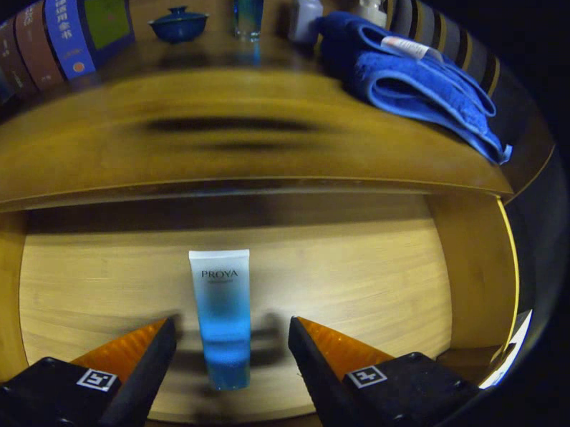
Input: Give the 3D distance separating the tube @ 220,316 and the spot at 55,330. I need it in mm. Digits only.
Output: 178
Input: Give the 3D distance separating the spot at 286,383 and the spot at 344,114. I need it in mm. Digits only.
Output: 225
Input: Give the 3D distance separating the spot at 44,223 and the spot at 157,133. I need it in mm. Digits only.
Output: 208
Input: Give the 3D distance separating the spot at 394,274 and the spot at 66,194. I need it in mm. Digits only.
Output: 262
